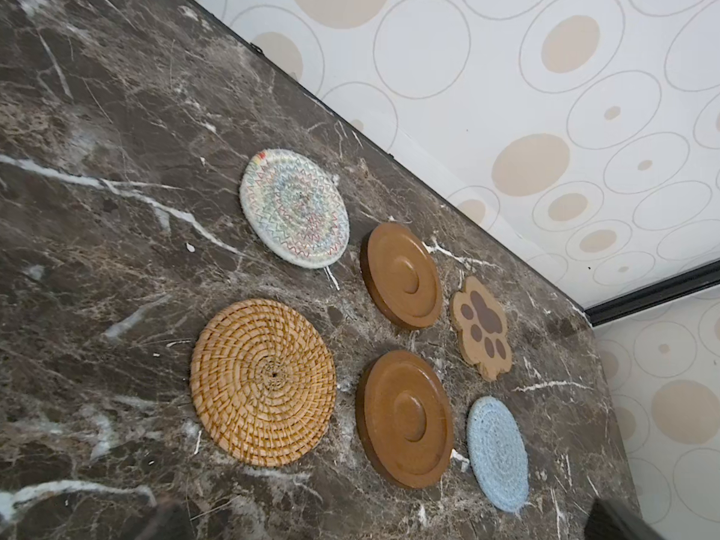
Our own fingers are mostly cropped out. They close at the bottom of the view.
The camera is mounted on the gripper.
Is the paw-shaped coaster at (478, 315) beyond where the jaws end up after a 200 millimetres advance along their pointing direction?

yes

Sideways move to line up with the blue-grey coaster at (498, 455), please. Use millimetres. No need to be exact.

Approximately 120 millimetres to the right.

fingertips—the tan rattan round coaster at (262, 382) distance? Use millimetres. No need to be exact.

Approximately 195 millimetres.

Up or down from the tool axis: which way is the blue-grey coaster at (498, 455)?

In the tool frame, pointing straight at the blue-grey coaster at (498, 455) requires the gripper to move down.

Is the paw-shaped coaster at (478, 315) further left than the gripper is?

no

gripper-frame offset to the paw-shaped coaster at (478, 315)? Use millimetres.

In gripper coordinates, the offset from the fingertips to the paw-shaped coaster at (478, 315) is 117 millimetres to the right, 154 millimetres down and 373 millimetres forward.

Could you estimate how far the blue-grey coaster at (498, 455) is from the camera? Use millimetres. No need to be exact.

Looks like 425 millimetres.

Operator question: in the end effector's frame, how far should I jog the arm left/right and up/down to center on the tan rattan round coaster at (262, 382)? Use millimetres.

You'd move 81 millimetres to the left and 82 millimetres down.

